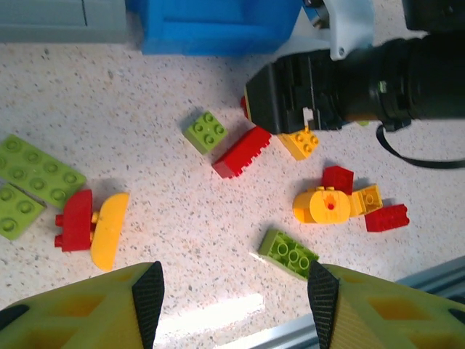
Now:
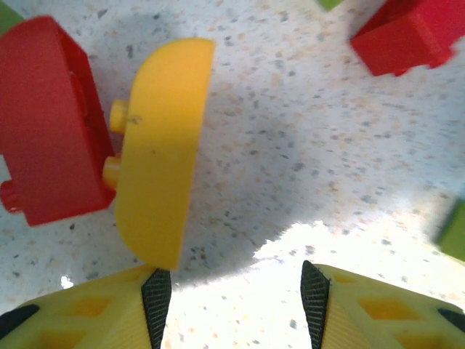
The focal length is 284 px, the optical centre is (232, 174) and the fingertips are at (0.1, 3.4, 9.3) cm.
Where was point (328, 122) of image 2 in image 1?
[204, 195]
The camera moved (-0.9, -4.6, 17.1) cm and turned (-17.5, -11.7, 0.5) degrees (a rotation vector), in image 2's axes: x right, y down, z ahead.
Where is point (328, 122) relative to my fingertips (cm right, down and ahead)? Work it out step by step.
Same point in image 1: (204, 195)
Lens distortion: small
Corrected for the turn = (204, 195) rotated by (17.5, 11.7, -0.5) degrees = (262, 107)
Disparity in x = 262 - 328 = -66 px
Pixels from centre = 262 - 232 = 30 px
Depth = (focal length * move right - pixels from centre * move ahead) / disparity = (284 * (-0.9) - 30 * 17.1) / (-66) = (-255.6 - 513) / (-66) = -768.6 / (-66) = 11.6 cm
Right of the camera = (x - centre x) * depth / focal length = (328 - 232) * 11.6 / 284 = 3.9 cm
Down from the camera = (y - centre y) * depth / focal length = (122 - 174) * 11.6 / 284 = -2.1 cm
Offset = (right, down, depth) - fingertips = (3.9, -2.1, 11.6) - (0.1, 3.4, 9.3) = (3.8, -5.5, 2.3) cm
Between the fingers? no
